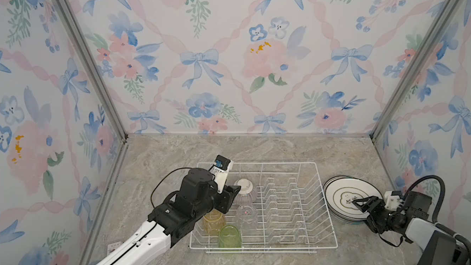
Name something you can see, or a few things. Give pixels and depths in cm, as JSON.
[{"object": "clear glass cup", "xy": [246, 215], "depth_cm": 85.4}]
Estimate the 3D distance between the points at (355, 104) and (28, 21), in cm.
116.2
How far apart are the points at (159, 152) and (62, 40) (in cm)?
52.2
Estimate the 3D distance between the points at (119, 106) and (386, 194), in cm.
109.4
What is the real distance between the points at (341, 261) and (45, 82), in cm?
107.3
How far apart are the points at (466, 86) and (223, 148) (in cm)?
85.7
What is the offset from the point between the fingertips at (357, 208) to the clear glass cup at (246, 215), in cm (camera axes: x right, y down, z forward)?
-39.2, 1.0, -7.2
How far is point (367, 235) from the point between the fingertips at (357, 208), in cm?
10.4
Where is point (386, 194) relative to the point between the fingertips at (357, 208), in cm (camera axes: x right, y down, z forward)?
7.9, -5.5, -4.4
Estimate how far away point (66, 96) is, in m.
0.859
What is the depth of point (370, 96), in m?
1.103
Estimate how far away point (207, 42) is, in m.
0.934
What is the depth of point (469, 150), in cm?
76.8
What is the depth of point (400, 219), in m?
0.690
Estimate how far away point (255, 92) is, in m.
1.098
